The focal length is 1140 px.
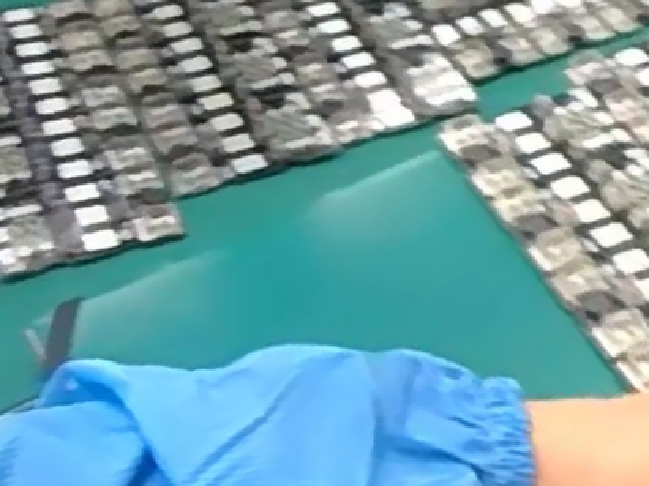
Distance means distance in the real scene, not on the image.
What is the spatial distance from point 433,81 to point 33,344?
0.29m

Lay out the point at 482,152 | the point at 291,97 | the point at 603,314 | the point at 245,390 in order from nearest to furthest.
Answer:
the point at 245,390 < the point at 603,314 < the point at 482,152 < the point at 291,97

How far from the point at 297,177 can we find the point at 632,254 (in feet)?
0.62

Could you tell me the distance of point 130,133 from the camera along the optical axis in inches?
26.04

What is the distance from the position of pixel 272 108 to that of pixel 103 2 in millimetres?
149

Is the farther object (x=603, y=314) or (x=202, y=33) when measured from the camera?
(x=202, y=33)

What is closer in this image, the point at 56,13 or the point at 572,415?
the point at 572,415

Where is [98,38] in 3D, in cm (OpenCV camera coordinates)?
(-14.1, -12.8, 71.4)

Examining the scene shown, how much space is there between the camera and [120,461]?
0.42m

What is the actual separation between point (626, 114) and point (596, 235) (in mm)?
100

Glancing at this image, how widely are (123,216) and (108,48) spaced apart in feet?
0.47

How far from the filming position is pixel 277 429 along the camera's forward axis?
41.5cm

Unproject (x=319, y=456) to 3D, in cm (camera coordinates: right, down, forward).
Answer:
(-0.2, 7.6, 40.9)

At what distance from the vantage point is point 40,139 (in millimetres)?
652

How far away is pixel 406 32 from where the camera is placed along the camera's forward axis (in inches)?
28.82

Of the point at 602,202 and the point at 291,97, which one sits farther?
the point at 291,97

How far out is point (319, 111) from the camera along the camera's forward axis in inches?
26.89

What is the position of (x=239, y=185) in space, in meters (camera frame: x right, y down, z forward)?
(-0.048, -0.032, 0.642)

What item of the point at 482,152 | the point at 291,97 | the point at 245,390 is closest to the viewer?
the point at 245,390

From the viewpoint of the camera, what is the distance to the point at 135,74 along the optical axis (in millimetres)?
698

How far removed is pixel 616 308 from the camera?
1.791ft

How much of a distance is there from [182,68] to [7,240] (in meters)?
0.17

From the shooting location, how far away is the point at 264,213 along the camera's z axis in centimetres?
61.9
